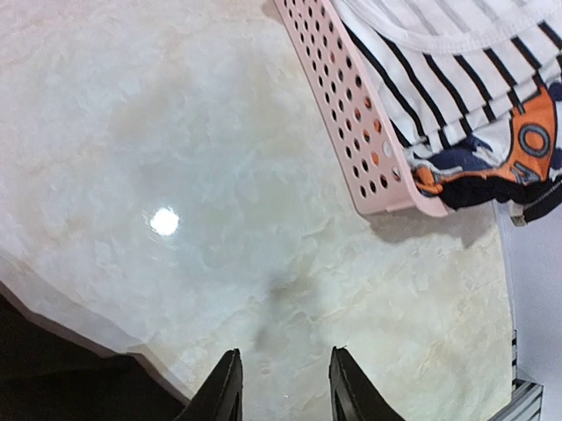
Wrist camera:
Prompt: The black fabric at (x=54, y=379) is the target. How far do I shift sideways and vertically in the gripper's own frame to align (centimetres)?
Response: left 15.9; down 8.0

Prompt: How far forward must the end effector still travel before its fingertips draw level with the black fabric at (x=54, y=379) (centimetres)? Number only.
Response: 1.8

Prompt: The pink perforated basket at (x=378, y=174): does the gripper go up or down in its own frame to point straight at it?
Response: up

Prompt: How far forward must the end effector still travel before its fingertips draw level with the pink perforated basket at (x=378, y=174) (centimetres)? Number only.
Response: 10.6

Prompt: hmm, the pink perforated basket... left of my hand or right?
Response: right

